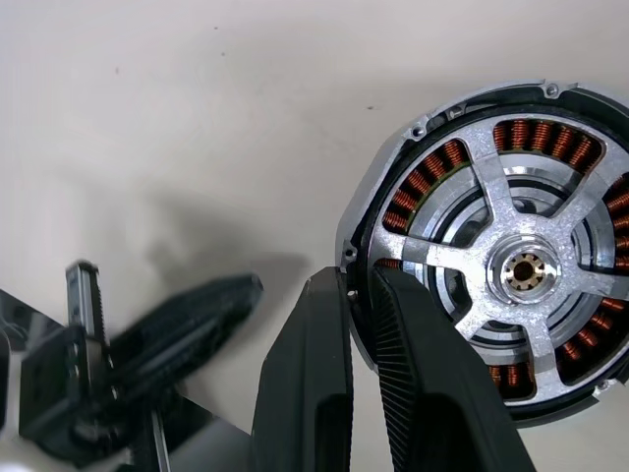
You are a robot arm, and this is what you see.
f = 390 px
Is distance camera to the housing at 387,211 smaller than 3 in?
no
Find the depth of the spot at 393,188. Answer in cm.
Close to 9.6 cm.
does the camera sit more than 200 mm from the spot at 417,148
no
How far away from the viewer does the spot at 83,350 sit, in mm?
It's roughly 151 mm from the lens.
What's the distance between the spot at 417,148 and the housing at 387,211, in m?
The distance is about 0.017 m.
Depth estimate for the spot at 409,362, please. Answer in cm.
The camera is 6.3 cm from the spot at 409,362.
